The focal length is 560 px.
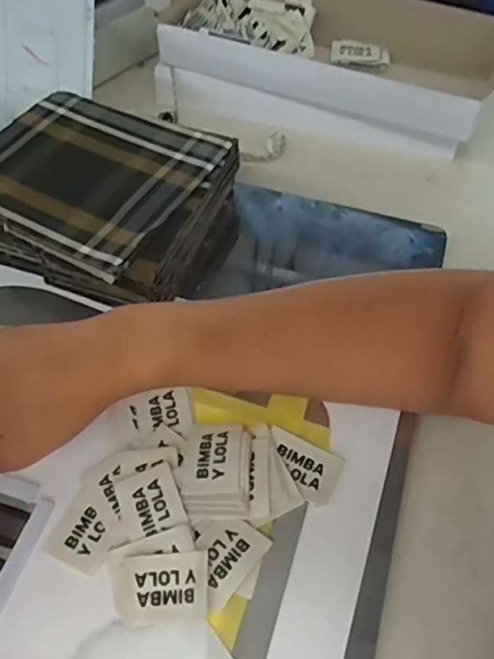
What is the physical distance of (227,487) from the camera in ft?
1.054

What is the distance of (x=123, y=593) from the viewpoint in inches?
11.73

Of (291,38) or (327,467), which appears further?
(291,38)

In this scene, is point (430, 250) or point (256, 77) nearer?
point (430, 250)

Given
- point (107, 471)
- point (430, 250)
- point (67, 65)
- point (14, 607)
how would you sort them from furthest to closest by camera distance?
1. point (67, 65)
2. point (430, 250)
3. point (107, 471)
4. point (14, 607)

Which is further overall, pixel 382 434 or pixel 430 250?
pixel 430 250

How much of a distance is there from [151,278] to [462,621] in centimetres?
27.8

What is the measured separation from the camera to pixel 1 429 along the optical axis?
283mm

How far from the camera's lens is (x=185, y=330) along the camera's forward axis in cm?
31.1

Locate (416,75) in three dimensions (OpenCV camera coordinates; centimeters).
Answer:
(17.1, -25.6, 57.1)

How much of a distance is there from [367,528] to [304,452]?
5.7 cm

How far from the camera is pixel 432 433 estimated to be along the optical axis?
368 mm

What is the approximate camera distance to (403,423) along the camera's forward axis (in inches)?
14.32

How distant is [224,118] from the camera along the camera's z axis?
22.70 inches

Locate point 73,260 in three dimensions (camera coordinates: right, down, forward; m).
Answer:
(-0.114, -0.045, 0.372)

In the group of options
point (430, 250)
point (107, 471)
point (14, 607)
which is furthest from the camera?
point (430, 250)

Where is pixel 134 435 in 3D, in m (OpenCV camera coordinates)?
(-0.071, 0.067, 0.351)

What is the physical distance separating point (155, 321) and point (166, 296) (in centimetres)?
9.3

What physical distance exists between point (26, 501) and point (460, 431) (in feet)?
0.910

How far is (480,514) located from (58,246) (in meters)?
0.322

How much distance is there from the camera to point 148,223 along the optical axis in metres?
0.388

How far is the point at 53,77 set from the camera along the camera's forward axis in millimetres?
514

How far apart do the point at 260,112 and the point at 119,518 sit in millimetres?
436
